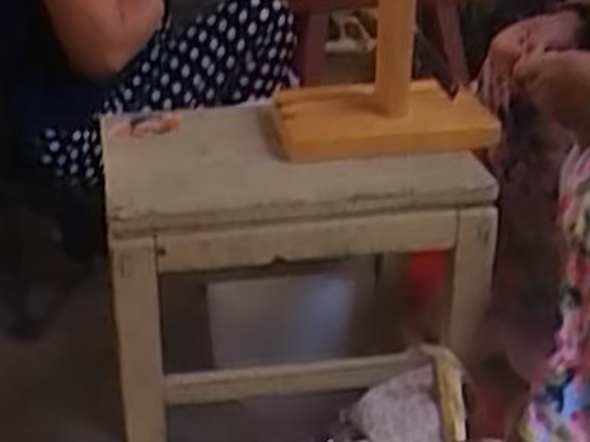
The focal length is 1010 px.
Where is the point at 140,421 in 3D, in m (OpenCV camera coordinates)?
(-0.153, 0.199, 1.012)

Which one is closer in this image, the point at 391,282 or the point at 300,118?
the point at 300,118

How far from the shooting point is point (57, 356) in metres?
1.483

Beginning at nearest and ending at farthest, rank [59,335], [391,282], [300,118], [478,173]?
[478,173] → [300,118] → [391,282] → [59,335]

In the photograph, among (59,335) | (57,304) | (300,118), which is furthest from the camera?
(57,304)

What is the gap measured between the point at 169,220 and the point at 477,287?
0.330 metres

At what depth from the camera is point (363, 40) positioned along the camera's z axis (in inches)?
110.70

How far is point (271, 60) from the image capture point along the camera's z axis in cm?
162.7

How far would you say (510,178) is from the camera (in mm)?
1410

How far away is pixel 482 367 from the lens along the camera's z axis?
159.7 centimetres

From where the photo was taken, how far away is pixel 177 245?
93.0 centimetres

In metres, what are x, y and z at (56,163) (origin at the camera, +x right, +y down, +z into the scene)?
(-0.353, -0.086, 1.521)

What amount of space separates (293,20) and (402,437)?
0.834m

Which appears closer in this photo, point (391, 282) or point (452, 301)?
point (452, 301)

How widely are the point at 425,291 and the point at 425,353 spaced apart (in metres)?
0.331

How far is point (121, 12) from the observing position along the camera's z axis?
146.2cm

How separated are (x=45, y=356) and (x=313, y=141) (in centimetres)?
64.9

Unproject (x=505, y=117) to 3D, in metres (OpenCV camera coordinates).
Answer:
(0.282, -0.139, 1.346)

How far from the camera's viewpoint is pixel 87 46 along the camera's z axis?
152.0 centimetres

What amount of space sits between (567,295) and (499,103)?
472 mm

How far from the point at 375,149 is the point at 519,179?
42.4 cm

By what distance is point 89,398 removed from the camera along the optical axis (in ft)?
4.692

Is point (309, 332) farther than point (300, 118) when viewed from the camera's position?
Yes
